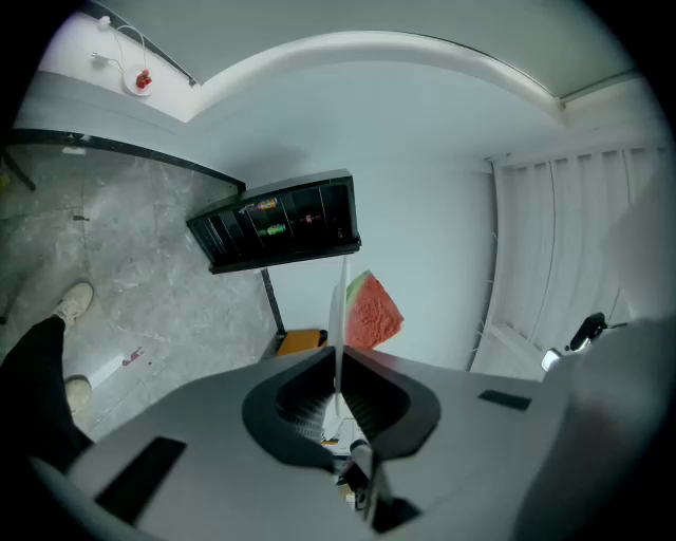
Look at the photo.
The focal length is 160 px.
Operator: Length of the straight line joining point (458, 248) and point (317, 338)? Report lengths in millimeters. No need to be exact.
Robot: 1678 millimetres.
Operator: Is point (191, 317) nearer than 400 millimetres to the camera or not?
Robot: No.
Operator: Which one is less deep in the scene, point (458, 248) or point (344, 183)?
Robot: Point (344, 183).
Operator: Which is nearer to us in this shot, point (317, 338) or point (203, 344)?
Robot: Point (203, 344).
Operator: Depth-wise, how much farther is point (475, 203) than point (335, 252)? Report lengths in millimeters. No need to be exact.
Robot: 233 millimetres.
